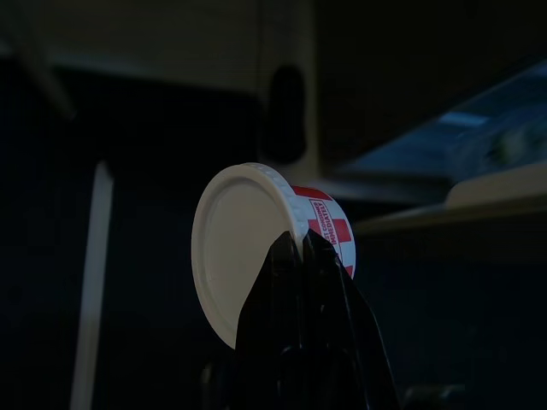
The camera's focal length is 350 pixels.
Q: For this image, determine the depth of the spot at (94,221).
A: about 51.7 centimetres
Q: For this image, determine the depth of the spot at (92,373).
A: about 48.8 centimetres
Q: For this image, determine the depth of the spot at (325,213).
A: about 13.1 centimetres
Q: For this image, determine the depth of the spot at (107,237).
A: about 52.0 centimetres
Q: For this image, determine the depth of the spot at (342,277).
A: about 7.9 centimetres
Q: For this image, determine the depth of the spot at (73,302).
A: about 49.9 centimetres
